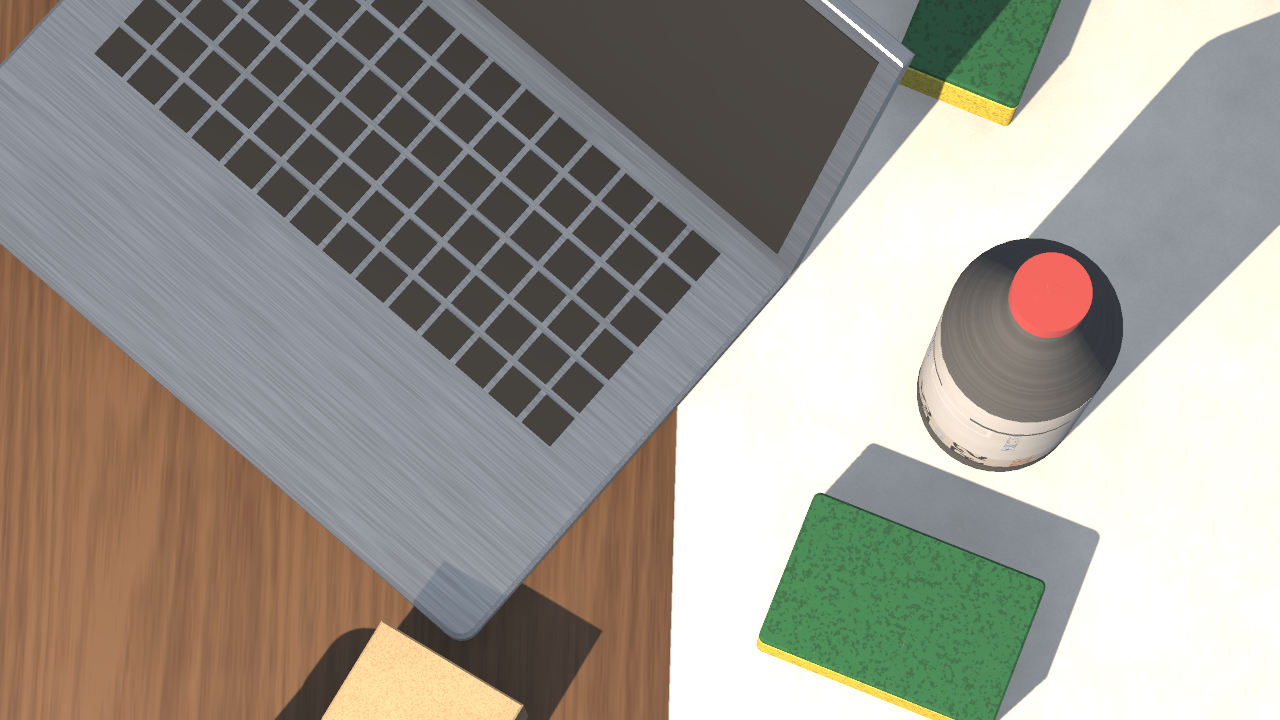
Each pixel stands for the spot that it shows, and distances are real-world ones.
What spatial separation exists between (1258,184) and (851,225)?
0.178m

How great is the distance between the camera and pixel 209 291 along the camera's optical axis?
60.57 inches

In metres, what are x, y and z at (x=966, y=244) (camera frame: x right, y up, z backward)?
(0.141, 0.050, -1.554)

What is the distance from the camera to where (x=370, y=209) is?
154.4cm

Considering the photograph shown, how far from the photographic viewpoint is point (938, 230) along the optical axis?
1.555m

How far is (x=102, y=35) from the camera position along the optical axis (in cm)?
155.9

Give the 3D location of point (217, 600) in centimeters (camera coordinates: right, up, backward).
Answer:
(-18.0, -10.2, -152.6)

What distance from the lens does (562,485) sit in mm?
1523

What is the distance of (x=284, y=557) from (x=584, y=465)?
0.439ft

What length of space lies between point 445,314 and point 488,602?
12.5 centimetres

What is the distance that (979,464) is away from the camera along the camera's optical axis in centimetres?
152.4

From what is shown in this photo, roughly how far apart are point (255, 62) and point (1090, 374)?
1.332 ft

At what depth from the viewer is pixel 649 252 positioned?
154.0 cm

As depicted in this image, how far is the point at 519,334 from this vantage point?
1.534m

